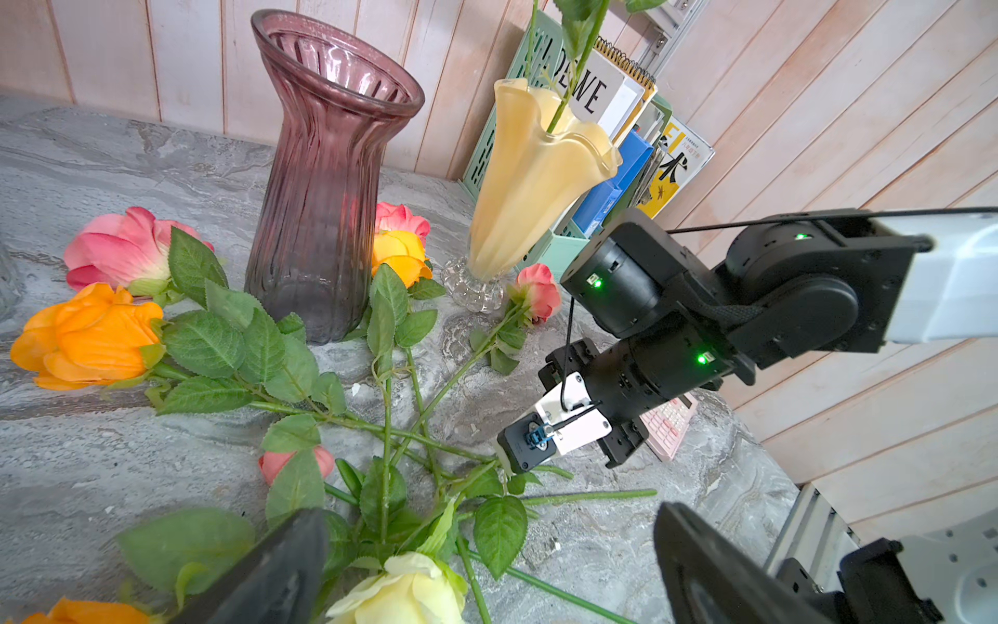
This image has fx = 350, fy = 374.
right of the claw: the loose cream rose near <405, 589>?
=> No
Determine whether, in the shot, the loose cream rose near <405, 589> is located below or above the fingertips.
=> Below
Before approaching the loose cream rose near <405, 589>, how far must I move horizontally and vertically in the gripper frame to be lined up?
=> 4.0 cm to the left, 9.2 cm down
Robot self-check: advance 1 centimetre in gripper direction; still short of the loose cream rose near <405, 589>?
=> Yes
